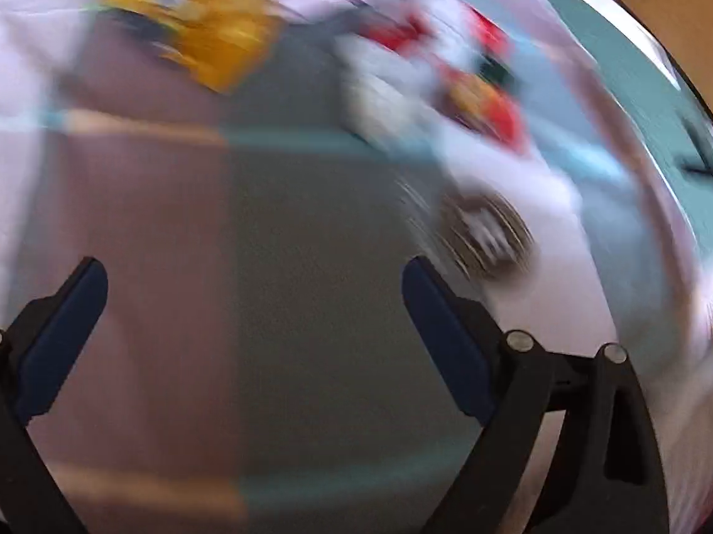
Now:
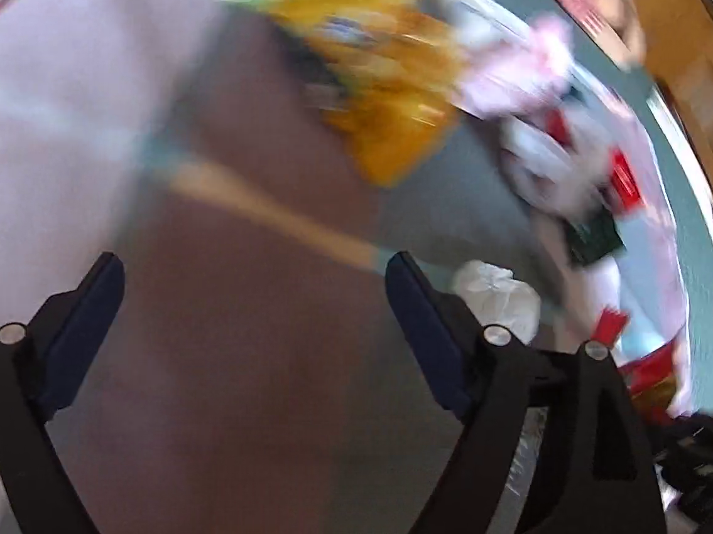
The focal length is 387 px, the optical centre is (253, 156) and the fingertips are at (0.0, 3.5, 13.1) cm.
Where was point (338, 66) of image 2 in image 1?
[167, 22]
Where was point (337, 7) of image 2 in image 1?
out of view
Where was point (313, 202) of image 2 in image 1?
[168, 114]
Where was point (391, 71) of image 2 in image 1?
[203, 10]
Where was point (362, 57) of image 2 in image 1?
[180, 9]
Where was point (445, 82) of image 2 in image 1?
[252, 3]
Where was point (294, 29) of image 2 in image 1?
[135, 10]
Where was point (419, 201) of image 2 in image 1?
[259, 92]
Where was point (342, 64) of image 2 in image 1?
[169, 20]
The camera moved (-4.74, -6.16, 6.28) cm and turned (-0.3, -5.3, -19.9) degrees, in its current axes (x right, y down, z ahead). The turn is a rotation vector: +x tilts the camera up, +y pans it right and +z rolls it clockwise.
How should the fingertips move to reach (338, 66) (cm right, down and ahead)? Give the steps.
Match in image 1: (167, 22)
Lens distortion: too large to triangulate
Estimated depth ≈ 19.5 cm
Right of the camera ≈ 4.4 cm
Down from the camera ≈ -4.7 cm
Offset = (right, down, depth) − fingertips = (4.4, -4.7, 19.5) − (0.0, 3.5, 13.1) = (4.4, -8.2, 6.4) cm
Between the fingers? no
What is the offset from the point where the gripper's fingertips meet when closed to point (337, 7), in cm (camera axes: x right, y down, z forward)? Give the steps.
Match in image 1: out of view, so can't triangulate
Estimated depth ≈ 19.7 cm
Right of the camera ≈ 4.5 cm
Down from the camera ≈ -8.1 cm
Offset = (right, down, depth) − fingertips = (4.5, -8.1, 19.7) − (0.0, 3.5, 13.1) = (4.5, -11.6, 6.6) cm
Between the fingers? no
